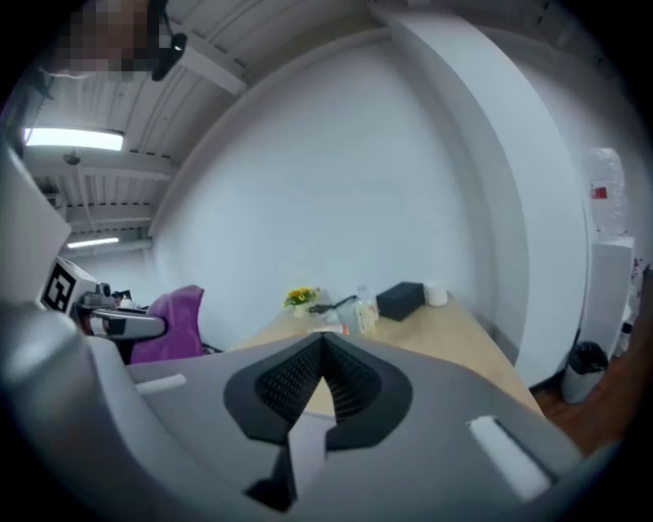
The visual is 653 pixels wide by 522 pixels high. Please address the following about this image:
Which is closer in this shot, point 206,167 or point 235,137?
point 235,137

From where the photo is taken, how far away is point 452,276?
672 millimetres

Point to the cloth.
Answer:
(172,320)

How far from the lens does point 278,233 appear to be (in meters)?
1.017

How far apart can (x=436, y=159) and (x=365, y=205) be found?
0.465 m

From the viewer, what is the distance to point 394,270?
785 millimetres

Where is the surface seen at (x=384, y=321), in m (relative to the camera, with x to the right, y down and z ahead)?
(0.246, 0.269, 0.607)

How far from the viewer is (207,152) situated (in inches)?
46.77

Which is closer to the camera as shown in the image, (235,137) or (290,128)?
(290,128)

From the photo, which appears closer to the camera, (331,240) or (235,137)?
(331,240)

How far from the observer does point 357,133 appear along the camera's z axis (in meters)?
0.748

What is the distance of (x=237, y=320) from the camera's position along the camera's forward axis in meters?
1.301

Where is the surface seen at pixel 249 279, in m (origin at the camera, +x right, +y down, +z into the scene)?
(-0.621, 0.171, 1.164)

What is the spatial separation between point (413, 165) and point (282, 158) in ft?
2.730

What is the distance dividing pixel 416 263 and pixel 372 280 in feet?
0.832

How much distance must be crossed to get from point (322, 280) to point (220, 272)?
1.029 meters

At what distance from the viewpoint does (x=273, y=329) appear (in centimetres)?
76.8

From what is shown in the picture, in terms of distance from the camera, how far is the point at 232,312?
51.60 inches
